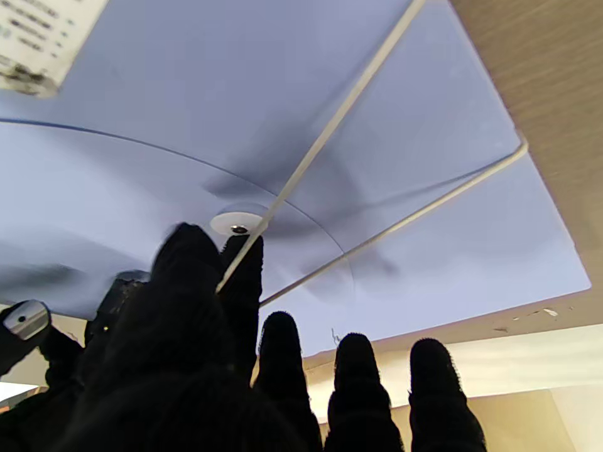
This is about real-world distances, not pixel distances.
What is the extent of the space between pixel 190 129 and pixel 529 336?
16.79 inches

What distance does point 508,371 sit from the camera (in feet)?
1.23

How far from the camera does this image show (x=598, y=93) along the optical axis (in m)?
0.11

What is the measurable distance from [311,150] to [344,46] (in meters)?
0.03

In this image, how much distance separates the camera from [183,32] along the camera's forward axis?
77 millimetres

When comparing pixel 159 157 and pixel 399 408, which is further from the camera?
pixel 399 408

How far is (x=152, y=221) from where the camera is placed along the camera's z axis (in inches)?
5.51

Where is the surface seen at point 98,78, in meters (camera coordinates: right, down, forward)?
(-0.051, -0.037, 0.086)

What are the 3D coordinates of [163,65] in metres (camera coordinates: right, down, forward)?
(-0.034, -0.039, 0.084)

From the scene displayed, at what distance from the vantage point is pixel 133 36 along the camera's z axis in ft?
0.26

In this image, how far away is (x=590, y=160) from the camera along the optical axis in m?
0.14

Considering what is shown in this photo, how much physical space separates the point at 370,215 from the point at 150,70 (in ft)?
0.29

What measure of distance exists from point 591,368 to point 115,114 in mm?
450

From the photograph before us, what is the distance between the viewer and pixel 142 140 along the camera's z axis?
0.10 m

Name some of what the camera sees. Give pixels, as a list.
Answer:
- white string (343, 113)
- round flap button (236, 223)

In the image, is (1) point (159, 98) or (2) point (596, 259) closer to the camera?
(1) point (159, 98)

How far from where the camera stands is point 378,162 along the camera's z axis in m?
0.11
